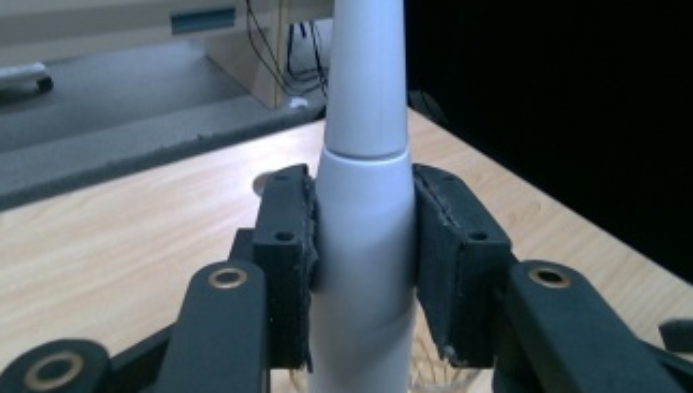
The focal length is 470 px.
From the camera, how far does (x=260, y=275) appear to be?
0.232 feet

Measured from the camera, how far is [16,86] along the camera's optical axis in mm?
1640

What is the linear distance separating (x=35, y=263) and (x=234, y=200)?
0.17 metres

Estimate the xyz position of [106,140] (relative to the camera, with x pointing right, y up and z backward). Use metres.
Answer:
(-0.804, 0.186, -1.489)

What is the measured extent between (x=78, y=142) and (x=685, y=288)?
62.39 inches

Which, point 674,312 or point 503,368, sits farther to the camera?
point 674,312

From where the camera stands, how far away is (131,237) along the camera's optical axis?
39.3 cm

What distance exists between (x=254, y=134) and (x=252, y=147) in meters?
1.16

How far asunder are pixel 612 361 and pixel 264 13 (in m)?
1.66

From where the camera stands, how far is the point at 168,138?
5.081 feet

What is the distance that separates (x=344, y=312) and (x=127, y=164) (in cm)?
148.5

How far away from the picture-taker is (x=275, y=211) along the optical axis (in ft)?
0.28

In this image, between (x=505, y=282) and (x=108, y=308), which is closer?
(x=505, y=282)

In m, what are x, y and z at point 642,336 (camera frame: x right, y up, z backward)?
(0.235, -0.111, -0.393)

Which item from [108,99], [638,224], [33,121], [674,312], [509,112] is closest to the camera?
[674,312]

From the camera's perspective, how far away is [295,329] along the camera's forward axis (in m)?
0.08

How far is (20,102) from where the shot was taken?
1591 millimetres

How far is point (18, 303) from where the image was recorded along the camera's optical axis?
32.6 centimetres

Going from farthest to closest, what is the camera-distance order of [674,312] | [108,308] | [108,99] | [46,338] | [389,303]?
[108,99]
[674,312]
[108,308]
[46,338]
[389,303]

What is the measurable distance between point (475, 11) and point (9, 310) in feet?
4.05

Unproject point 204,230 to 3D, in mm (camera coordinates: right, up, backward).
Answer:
(-128, -31, -412)

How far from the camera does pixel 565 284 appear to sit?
7.1 cm

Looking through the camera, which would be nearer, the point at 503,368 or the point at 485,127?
the point at 503,368
